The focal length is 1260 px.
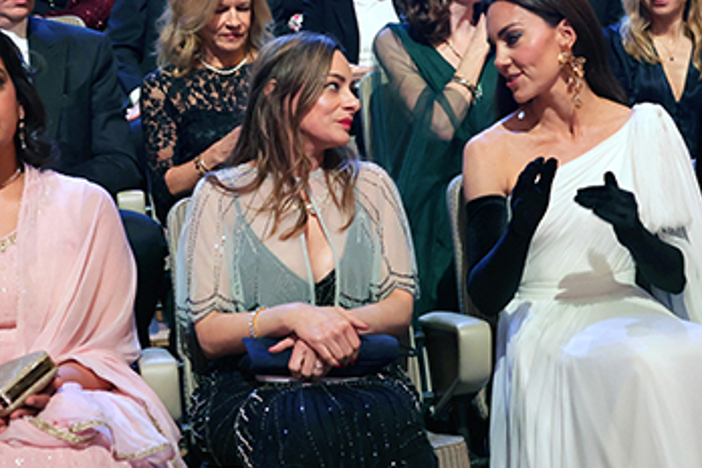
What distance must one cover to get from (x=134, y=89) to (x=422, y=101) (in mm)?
1302

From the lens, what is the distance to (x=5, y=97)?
8.27ft

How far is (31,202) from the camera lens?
2520 mm

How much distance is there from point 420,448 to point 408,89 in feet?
4.90

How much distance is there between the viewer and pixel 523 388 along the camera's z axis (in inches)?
101

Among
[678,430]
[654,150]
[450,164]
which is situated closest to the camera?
[678,430]

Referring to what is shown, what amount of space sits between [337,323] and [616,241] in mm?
680

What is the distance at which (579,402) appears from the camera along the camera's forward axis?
7.97 ft

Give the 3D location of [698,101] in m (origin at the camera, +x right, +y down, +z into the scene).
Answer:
(1.03, -0.39, 3.67)

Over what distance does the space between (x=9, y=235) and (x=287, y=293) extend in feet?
1.83

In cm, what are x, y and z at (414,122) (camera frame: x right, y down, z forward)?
(18, -31, 358)

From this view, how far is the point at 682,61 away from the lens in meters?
3.79

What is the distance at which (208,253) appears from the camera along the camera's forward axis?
2.67 meters

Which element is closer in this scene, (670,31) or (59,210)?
(59,210)

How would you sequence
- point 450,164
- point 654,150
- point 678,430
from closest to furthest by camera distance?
point 678,430, point 654,150, point 450,164

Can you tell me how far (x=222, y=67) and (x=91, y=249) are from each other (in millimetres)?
1241

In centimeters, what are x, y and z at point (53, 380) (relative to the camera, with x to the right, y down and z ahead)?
(-53, 26, 231)

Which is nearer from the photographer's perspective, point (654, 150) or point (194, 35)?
point (654, 150)

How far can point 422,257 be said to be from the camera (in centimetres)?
344

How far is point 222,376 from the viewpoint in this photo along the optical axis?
8.70 ft

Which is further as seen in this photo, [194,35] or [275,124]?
[194,35]

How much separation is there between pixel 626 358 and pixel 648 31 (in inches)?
68.1

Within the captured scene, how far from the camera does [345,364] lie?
8.42ft
